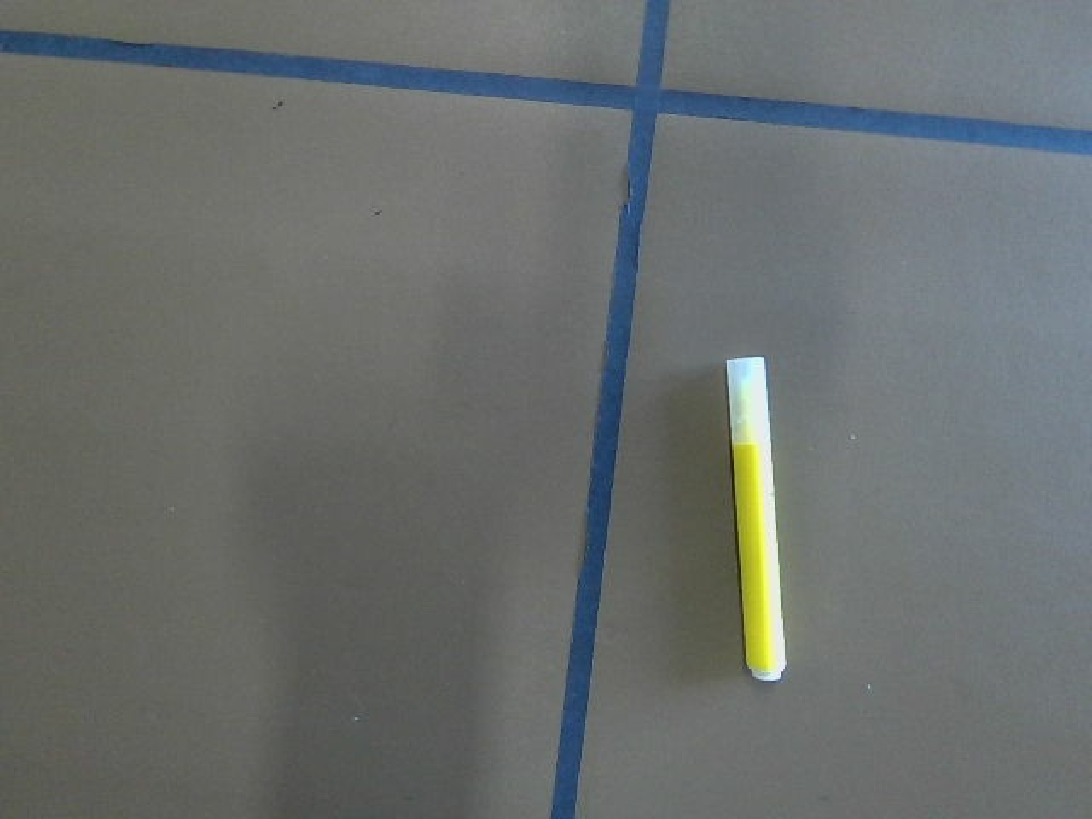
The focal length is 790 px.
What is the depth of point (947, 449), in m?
0.331
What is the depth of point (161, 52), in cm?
35.0
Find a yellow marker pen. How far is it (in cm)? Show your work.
Position in the image: (748, 405)
Endpoints: (745, 359), (766, 679)
Size in the image = √((766 - 745)² + (679 - 359)²) = 321 px
Physical size ≈ 13.3 cm
Depth = focal length · physical size / size in the image = 790 · 13.3 / 321 = 32.7 cm
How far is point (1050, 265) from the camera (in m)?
0.330
